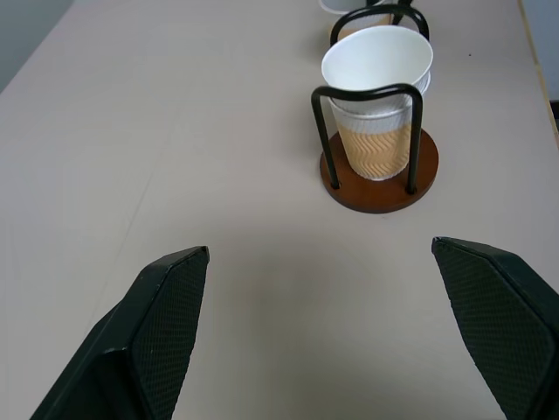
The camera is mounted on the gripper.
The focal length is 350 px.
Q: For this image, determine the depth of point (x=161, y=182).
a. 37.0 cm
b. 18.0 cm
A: a. 37.0 cm
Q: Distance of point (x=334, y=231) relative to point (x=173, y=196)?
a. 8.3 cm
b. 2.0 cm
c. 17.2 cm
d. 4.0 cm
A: c. 17.2 cm
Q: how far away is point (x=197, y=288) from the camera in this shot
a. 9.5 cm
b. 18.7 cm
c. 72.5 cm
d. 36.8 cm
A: a. 9.5 cm
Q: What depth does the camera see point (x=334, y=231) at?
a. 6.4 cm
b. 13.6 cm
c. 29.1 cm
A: c. 29.1 cm
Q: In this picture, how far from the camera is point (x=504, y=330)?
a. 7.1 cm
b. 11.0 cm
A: a. 7.1 cm
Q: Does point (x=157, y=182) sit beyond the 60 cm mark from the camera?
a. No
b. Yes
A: a. No
